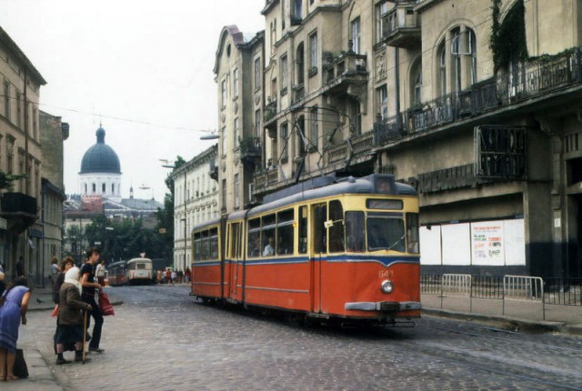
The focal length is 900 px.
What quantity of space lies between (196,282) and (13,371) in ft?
62.7

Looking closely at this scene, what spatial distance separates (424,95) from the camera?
105 feet

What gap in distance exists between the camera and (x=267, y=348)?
15.1 metres

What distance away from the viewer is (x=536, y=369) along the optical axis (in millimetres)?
11977

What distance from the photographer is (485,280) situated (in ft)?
89.0

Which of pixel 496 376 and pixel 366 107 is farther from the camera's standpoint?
pixel 366 107

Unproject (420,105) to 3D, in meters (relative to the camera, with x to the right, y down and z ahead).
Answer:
(4.52, -3.12, 31.28)

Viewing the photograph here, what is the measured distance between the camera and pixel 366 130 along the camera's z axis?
125ft

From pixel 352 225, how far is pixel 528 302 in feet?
29.0

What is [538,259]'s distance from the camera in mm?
25859

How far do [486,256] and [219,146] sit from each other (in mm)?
39031

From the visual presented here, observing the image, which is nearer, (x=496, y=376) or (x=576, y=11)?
(x=496, y=376)

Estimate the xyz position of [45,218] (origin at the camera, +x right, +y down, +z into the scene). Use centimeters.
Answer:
(-1622, 153, 5919)

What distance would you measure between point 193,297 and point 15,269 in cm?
1277

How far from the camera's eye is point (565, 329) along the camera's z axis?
59.0ft

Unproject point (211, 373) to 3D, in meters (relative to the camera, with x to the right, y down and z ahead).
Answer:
(-1.07, 2.40, 12.09)

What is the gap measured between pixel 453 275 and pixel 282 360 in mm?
14325

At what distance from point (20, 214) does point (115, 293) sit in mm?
7868

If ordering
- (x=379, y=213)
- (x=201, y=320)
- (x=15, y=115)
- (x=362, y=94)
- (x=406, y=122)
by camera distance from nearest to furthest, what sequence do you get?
(x=379, y=213)
(x=201, y=320)
(x=406, y=122)
(x=362, y=94)
(x=15, y=115)

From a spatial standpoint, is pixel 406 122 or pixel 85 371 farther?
pixel 406 122

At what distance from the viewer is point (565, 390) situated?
10023mm

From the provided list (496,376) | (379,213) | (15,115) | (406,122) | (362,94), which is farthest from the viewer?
(15,115)

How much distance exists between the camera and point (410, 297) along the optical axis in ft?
55.8
